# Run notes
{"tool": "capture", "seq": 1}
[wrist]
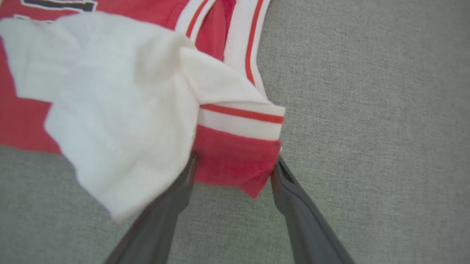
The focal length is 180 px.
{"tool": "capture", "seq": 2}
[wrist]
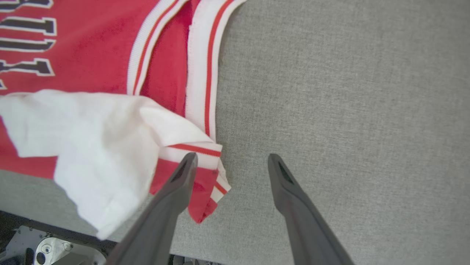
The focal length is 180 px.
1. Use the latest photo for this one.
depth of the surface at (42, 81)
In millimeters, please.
121
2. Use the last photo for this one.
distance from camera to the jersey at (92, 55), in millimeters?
123
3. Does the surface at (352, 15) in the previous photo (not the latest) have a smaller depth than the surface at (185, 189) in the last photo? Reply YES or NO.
NO
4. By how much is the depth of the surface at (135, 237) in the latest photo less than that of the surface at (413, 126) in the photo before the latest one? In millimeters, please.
69
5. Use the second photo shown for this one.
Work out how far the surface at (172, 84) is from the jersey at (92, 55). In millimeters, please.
61
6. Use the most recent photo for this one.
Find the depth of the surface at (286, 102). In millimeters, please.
131
